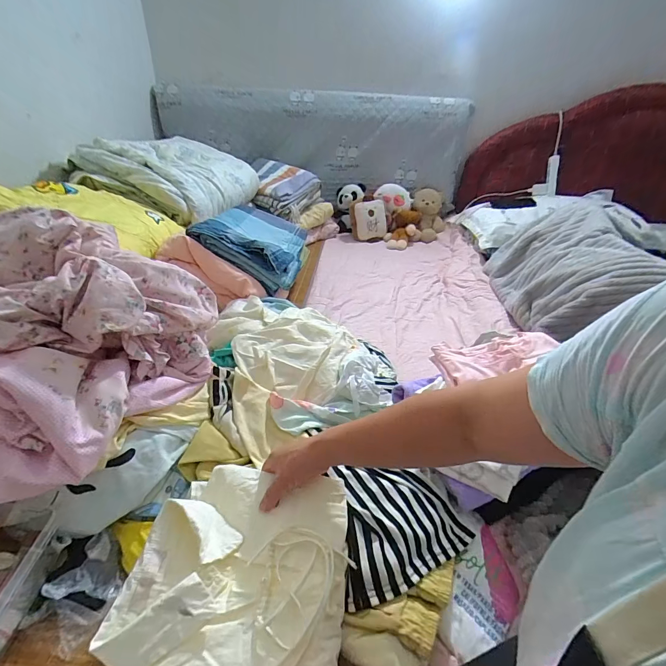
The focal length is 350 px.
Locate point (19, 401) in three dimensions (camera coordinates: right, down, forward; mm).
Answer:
(-375, 82, 420)

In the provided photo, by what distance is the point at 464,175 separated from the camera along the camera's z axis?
1817mm

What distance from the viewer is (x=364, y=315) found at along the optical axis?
3.648 ft

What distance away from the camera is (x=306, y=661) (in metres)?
0.36

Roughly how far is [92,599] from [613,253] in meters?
1.19

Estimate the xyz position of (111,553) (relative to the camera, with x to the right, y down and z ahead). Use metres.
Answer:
(-0.309, 0.307, 0.490)

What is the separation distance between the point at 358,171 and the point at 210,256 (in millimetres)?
1165

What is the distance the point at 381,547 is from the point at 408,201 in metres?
1.68

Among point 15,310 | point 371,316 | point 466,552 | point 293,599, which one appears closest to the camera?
point 293,599

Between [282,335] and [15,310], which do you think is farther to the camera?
[282,335]

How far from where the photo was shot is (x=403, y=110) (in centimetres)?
168.5

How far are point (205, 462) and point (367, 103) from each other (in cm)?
173.4

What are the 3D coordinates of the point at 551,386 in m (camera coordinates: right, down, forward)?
(0.171, 0.042, 0.276)

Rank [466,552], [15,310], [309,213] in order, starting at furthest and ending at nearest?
[309,213], [466,552], [15,310]

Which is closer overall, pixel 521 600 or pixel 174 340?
pixel 521 600

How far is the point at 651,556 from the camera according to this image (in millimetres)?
181

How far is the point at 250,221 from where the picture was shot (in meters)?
1.12

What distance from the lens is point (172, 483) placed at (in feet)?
1.80

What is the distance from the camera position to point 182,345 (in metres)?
0.59

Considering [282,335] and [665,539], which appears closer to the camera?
[665,539]

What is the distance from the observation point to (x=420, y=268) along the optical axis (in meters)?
1.46

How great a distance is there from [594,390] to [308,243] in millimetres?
1485

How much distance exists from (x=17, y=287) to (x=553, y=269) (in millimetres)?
1138
